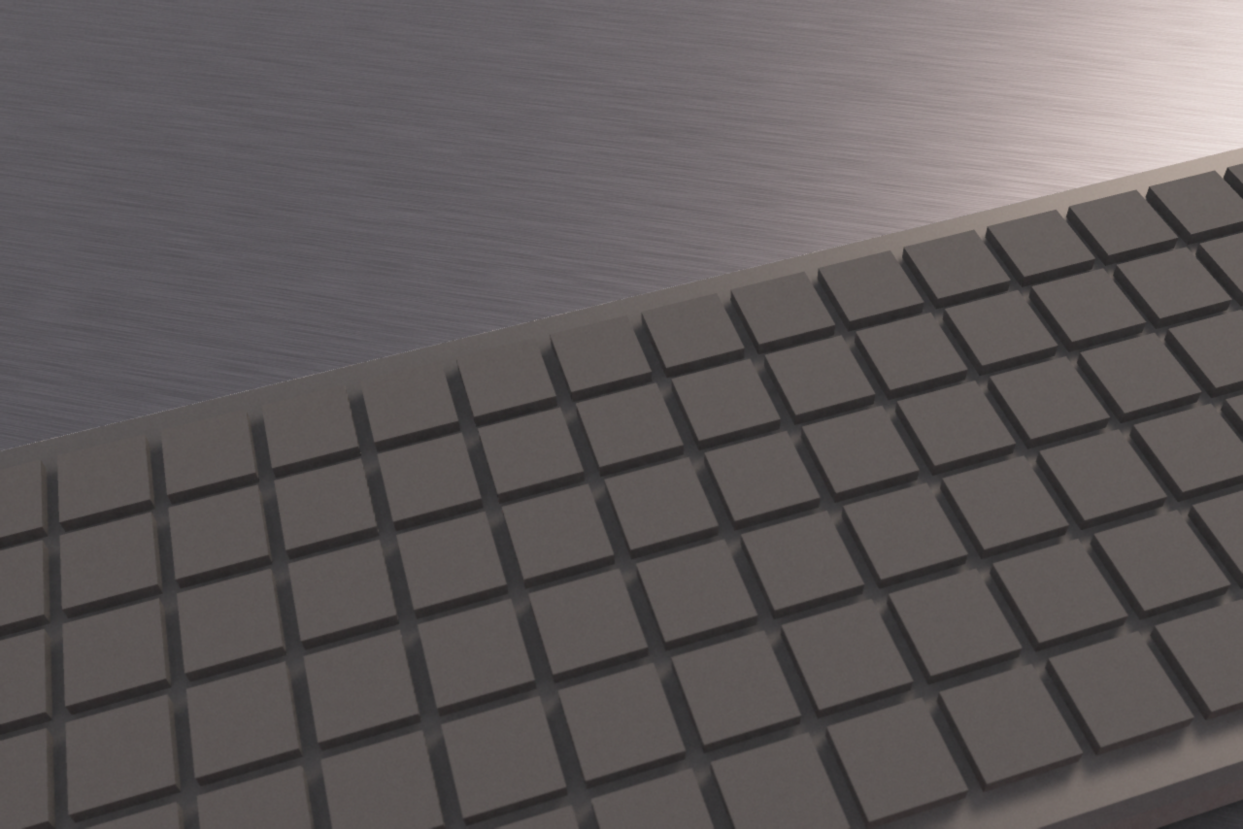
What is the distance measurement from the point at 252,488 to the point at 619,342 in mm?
74

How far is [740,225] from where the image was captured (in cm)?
30.2

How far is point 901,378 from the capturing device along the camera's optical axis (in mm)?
247

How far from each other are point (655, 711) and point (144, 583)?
9.1cm

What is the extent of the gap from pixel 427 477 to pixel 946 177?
150 mm

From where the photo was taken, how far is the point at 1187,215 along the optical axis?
27.3cm

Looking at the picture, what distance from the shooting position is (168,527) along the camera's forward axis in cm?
23.5

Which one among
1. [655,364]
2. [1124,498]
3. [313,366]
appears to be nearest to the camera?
[1124,498]

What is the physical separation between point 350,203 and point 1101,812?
0.691 feet

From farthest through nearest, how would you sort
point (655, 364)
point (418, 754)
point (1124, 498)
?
point (655, 364) > point (1124, 498) > point (418, 754)

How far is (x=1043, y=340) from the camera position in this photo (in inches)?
9.93

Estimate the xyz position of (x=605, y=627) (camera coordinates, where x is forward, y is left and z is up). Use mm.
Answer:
(215, 3, -35)

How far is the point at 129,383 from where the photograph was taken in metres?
0.277

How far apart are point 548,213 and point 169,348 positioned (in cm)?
9.1

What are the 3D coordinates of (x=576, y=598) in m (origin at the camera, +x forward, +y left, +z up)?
(0.219, 0.008, -0.031)

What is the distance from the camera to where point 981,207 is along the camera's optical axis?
30.3 centimetres

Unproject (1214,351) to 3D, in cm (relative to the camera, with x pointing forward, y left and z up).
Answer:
(24.9, -11.3, 1.2)

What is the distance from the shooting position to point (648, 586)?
0.720ft

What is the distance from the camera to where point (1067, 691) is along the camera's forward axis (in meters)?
0.204

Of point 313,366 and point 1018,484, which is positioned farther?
point 313,366

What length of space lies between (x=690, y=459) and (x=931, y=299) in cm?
6.3

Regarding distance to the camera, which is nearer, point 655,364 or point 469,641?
point 469,641
